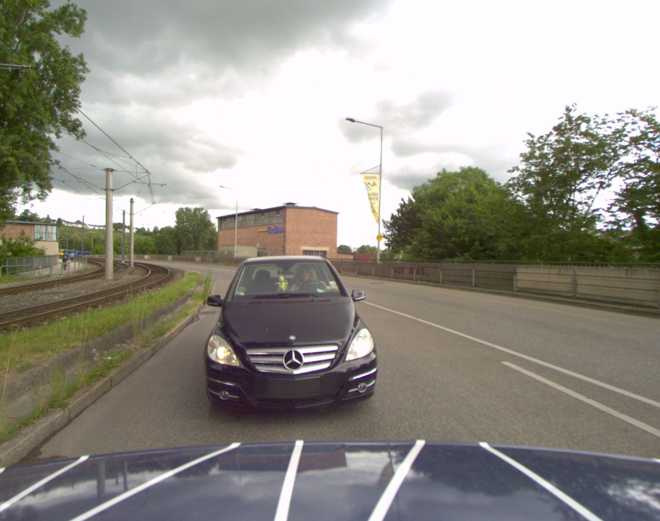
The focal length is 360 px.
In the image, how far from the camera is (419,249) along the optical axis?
27.9 m

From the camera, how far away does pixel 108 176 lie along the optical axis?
65.1 feet

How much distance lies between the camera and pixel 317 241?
5746cm

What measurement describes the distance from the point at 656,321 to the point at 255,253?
48.8m

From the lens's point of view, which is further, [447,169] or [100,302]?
[447,169]

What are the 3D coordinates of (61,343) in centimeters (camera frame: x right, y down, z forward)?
(-421, 130, 523)

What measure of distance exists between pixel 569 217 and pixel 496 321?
606 inches

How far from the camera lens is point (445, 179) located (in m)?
39.8

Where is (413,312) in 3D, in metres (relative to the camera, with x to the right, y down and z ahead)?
(2.31, 1.49, 10.45)

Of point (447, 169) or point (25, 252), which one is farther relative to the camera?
point (447, 169)

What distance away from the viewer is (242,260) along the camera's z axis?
43.9 m

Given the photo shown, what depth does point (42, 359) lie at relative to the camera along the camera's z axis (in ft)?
14.6

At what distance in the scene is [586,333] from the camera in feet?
25.4

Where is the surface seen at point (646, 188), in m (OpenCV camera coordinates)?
(14.04, -3.20, 17.41)

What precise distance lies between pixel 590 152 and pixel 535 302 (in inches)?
390

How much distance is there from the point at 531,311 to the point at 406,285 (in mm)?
8150

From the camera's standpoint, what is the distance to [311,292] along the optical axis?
17.2 feet

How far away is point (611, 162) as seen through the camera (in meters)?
16.3

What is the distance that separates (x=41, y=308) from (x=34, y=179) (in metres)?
14.0

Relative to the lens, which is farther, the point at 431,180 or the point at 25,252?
the point at 431,180

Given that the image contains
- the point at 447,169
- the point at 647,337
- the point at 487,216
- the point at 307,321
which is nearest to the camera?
the point at 307,321

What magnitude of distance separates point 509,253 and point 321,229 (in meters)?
39.2

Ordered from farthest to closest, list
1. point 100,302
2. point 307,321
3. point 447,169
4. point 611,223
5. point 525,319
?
point 447,169
point 611,223
point 100,302
point 525,319
point 307,321
